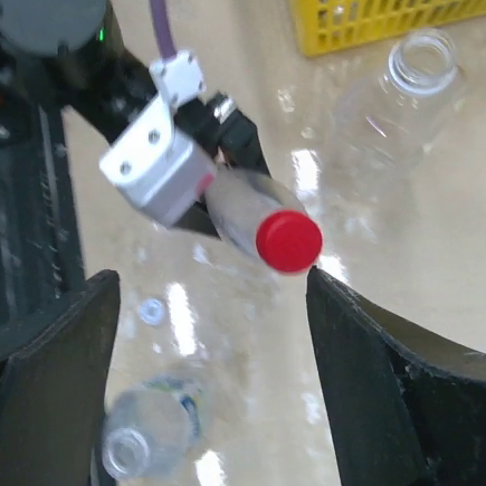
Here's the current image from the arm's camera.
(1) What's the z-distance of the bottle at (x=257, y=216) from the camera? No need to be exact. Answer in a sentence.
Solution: Measured from the camera, the bottle at (x=257, y=216) is 23cm away.
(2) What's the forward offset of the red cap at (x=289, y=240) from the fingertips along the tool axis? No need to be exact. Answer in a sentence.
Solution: The gripper's remaining advance to be level with the red cap at (x=289, y=240) is 5cm.
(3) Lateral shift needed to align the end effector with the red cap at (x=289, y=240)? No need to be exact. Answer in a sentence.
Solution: Relative to the jaws, the side-to-side position of the red cap at (x=289, y=240) is 4cm to the right.
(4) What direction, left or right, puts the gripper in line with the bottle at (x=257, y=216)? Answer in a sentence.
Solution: With respect to the fingers, the bottle at (x=257, y=216) is located on the right.
